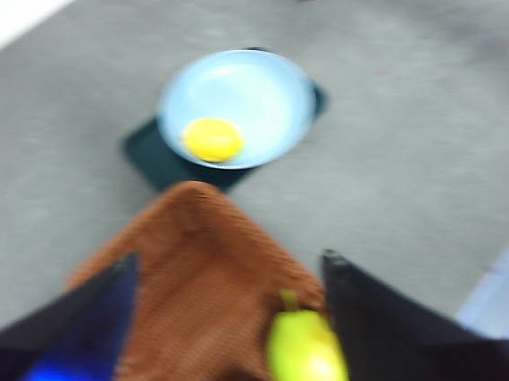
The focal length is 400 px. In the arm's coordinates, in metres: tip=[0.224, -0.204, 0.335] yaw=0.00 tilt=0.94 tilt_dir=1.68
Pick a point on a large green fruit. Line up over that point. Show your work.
Large green fruit: pixel (309, 357)
Spot straight below the gripper: (275, 380)
Offset right in the image ≈ 0.030 m
Offset up in the image ≈ 0.014 m
Image right, in the arm's axes = (cos(yaw), sin(yaw)) = (cos(0.00), sin(0.00)) = (1.000, 0.000)
Image up, in the arm's axes = (-sin(yaw), cos(yaw)) = (0.000, 1.000)
Move = offset right × image right + offset up × image up = 0.030 × (1.000, 0.000) + 0.014 × (0.000, 1.000) = (0.030, 0.014) m
Goal = tip + move = (0.224, -0.204) + (0.030, 0.014) = (0.254, -0.190) m
Length of the move = √(0.030² + 0.014²) = 0.033 m
Lined up before moving (within 0.02 m)? 0.033 ≥ 0.02, so no
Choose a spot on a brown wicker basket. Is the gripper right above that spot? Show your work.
Brown wicker basket: pixel (196, 272)
Spot straight below the gripper: (275, 380)
Offset right in the image ≈ -0.085 m
Offset up in the image ≈ 0.119 m
Image right, in the arm's axes = (cos(yaw), sin(yaw)) = (cos(0.00), sin(0.00)) = (1.000, 0.000)
Image up, in the arm's axes = (-sin(yaw), cos(yaw)) = (0.000, 1.000)
Move = offset right × image right + offset up × image up = -0.085 × (1.000, 0.000) + 0.119 × (0.000, 1.000) = (-0.085, 0.119) m
Goal = tip + move = (0.224, -0.204) + (-0.085, 0.119) = (0.139, -0.085) m
Length of the move = √((-0.085)² + 0.119²) = 0.146 m
Lined up (within 0.02 m)? 0.146 ≥ 0.02, so no
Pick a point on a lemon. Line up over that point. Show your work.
Lemon: pixel (212, 140)
Spot straight below the gripper: (275, 380)
Offset right in the image ≈ -0.059 m
Offset up in the image ≈ 0.265 m
Image right, in the arm's axes = (cos(yaw), sin(yaw)) = (cos(0.00), sin(0.00)) = (1.000, 0.000)
Image up, in the arm's axes = (-sin(yaw), cos(yaw)) = (0.000, 1.000)
Move = offset right × image right + offset up × image up = -0.059 × (1.000, 0.000) + 0.265 × (0.000, 1.000) = (-0.059, 0.265) m
Goal = tip + move = (0.224, -0.204) + (-0.059, 0.265) = (0.165, 0.061) m
Length of the move = √((-0.059)² + 0.265²) = 0.271 m
Lined up before moving (within 0.02 m)? 0.271 ≥ 0.02, so no
